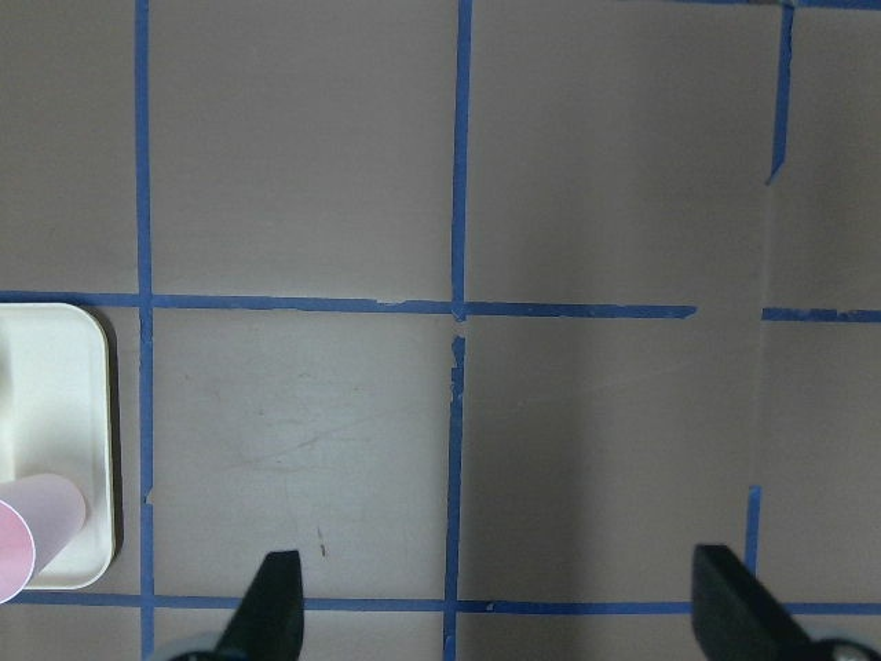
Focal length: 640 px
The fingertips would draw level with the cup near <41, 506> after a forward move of 270 millimetres.
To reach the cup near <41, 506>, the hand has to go left.
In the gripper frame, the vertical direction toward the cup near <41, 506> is down.
